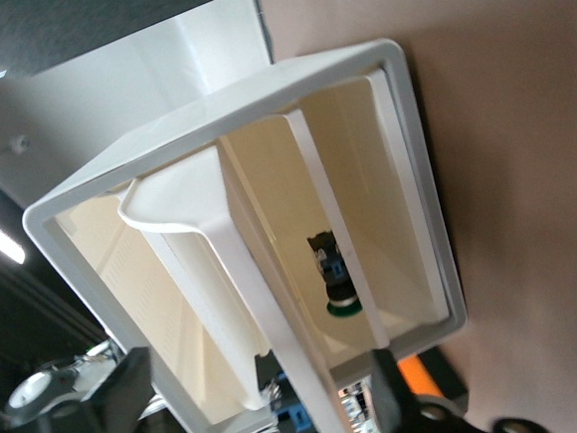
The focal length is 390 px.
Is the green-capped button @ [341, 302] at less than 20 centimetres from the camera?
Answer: no
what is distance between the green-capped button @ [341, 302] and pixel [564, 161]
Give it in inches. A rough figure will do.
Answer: 9
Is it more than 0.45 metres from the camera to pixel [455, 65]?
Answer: no
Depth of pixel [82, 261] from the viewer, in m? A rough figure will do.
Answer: 0.29
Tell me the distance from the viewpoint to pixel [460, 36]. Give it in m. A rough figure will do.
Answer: 0.22
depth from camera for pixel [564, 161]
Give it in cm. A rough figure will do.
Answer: 19
